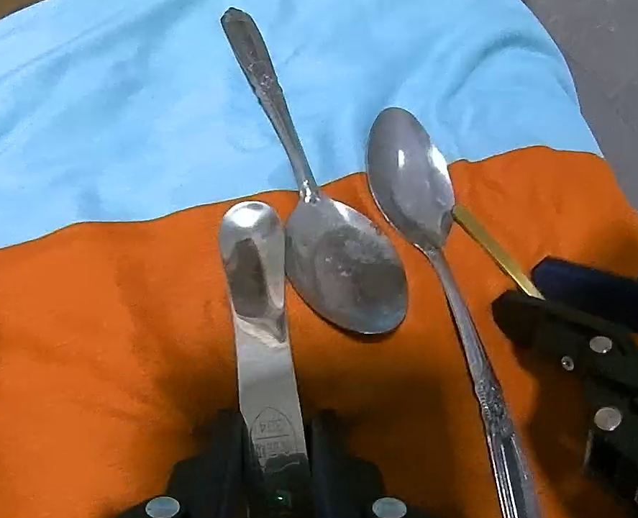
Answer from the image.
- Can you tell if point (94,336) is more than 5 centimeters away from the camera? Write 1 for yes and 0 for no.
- 1
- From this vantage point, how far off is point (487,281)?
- Close to 15.2 centimeters.
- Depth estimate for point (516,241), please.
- I'd estimate 16.2 centimeters.
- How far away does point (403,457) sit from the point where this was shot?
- Maybe 11.7 centimeters.
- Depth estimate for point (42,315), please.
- I'd say 11.8 centimeters.
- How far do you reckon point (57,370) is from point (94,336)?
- 1.6 centimeters
